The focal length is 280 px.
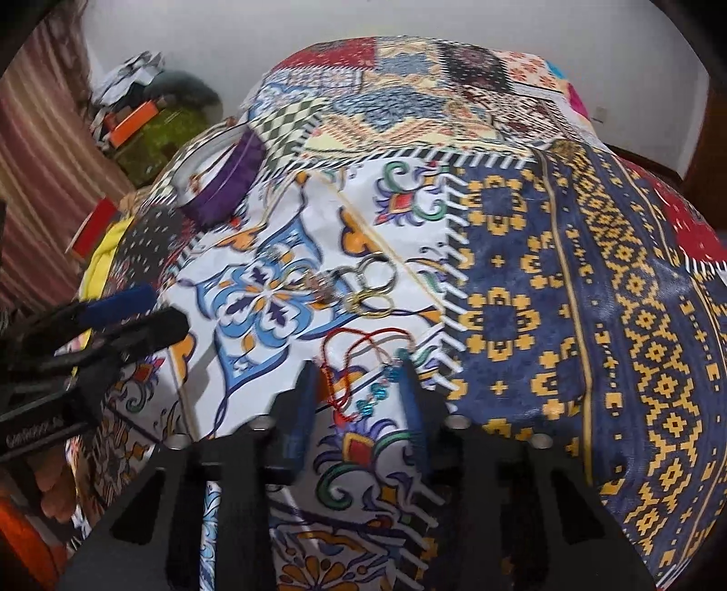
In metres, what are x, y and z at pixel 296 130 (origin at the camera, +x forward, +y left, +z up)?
(0.204, 0.049, 0.144)

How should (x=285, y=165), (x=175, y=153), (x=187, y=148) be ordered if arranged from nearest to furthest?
(x=285, y=165), (x=187, y=148), (x=175, y=153)

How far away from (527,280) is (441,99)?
0.788ft

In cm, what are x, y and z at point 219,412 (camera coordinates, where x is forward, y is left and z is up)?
(11.9, 6.6, -5.5)

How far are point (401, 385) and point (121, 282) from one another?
28.3 centimetres

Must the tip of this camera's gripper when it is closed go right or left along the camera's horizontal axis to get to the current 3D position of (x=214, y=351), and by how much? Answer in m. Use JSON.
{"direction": "left", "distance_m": 0.077}

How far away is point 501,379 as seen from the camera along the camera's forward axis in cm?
10.7

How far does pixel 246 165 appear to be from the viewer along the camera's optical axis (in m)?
0.206

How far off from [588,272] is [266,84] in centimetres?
60.7

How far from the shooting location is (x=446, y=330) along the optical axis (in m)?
0.127

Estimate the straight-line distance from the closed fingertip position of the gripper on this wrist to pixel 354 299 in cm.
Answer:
4.0

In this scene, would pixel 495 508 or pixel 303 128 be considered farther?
pixel 303 128

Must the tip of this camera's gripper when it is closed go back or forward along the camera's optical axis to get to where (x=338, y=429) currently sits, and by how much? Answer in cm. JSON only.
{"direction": "back", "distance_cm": 2.1}

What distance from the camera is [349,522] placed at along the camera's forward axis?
8.6 centimetres

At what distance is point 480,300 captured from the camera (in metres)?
0.134

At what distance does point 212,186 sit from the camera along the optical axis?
0.186 m

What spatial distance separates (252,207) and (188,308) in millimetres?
93

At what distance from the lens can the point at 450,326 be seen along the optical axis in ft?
0.421

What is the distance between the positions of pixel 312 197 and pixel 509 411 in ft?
0.535

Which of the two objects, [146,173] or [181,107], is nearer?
[181,107]

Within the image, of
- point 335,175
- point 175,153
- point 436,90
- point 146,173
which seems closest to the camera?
point 335,175

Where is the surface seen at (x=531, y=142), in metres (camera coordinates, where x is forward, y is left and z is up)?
(0.204, -0.175, 0.155)

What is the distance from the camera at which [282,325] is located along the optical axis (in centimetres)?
14.1

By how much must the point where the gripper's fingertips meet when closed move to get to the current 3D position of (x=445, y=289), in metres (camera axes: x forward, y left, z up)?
(0.012, -0.046, 0.042)

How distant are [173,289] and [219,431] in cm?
11.1

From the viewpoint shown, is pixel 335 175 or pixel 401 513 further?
pixel 335 175

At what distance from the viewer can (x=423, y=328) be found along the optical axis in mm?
130
